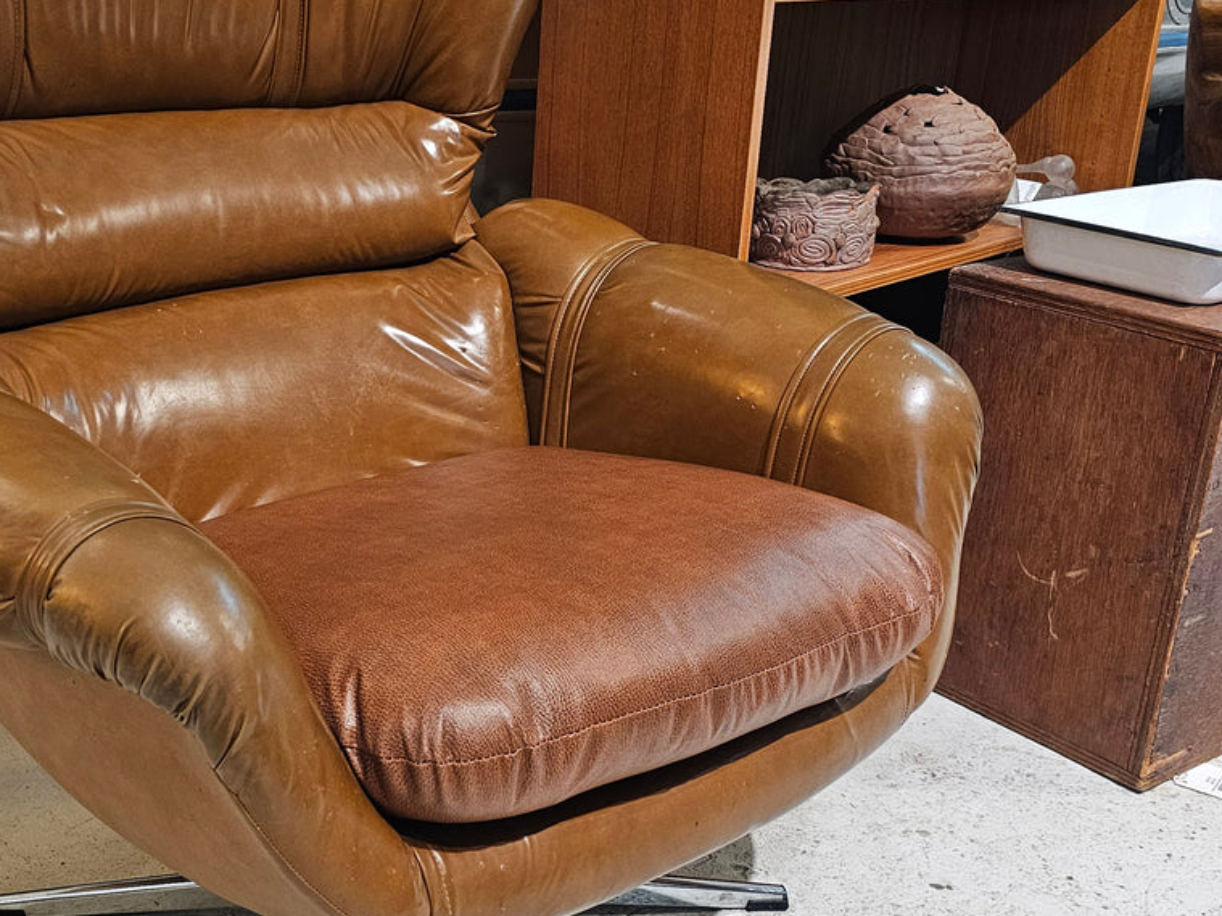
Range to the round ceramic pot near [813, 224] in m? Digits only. 2.59
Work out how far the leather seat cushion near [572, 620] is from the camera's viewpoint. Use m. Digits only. 1.93
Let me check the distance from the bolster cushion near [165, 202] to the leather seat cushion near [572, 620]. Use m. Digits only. 0.62
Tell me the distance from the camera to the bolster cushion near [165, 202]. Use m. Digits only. 2.26
